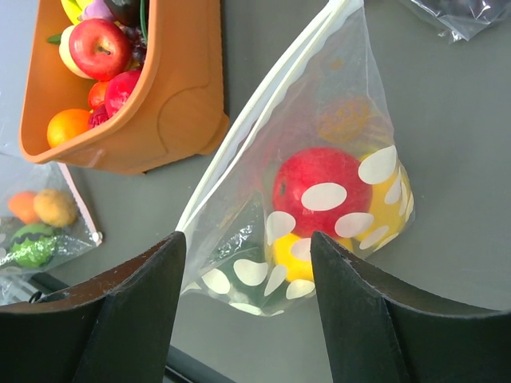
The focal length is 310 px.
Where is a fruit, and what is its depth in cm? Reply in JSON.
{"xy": [315, 187], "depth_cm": 19.7}
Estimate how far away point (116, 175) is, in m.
0.579
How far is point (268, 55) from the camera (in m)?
0.450
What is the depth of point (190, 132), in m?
0.403
